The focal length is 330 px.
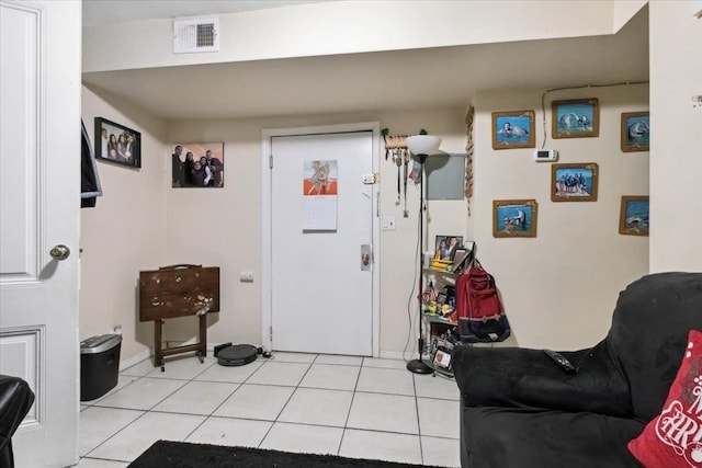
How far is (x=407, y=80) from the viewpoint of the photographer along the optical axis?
220 centimetres

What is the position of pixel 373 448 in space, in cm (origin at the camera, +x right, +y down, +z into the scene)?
(11, 107, 162)

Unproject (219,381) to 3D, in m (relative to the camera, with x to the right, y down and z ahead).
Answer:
(-0.95, 1.07, 2.36)

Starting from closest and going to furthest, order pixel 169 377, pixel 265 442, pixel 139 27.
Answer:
pixel 265 442, pixel 139 27, pixel 169 377

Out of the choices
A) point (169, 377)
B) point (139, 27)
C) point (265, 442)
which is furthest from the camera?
point (169, 377)

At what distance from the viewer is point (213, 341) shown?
2.99m

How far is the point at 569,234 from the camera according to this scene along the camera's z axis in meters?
2.25

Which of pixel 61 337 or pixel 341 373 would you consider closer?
pixel 61 337

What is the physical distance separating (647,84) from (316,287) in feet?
9.14

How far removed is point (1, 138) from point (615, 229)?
3389 millimetres

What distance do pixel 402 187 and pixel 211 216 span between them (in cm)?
174

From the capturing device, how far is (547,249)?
228 cm

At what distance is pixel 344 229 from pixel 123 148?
1.85m

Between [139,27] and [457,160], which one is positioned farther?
[457,160]

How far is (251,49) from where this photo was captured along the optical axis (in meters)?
1.95

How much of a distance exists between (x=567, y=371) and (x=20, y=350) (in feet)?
7.27

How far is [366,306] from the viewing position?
2.80 metres

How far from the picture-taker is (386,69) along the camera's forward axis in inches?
81.0

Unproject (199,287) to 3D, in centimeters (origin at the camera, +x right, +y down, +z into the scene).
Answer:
(-125, 44, 269)

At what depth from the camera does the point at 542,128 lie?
227 cm

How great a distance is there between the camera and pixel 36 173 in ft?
4.70

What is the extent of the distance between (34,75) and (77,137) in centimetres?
29

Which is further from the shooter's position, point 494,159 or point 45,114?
point 494,159
